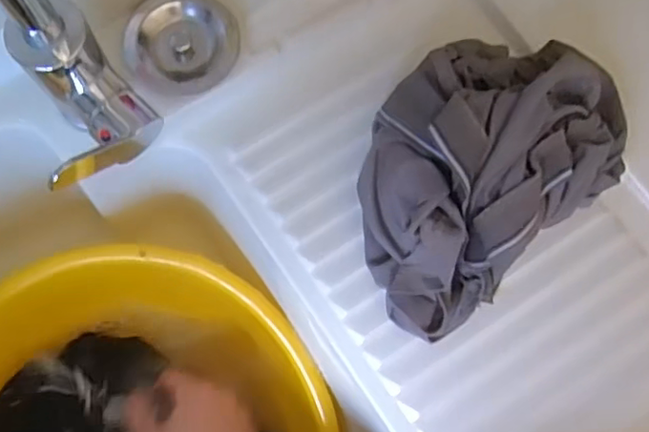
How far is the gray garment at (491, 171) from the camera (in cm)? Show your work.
Edge pixels: (372, 277), (599, 64)
Actual span ≈ 21.1 cm
Span in pixels = √((599 − 372)² + (277 − 64)²) = 311 px
Focal length ≈ 600 px
Depth = focal length × actual span ÷ span in pixels = 600 × 21.1 ÷ 311 = 40.7 cm
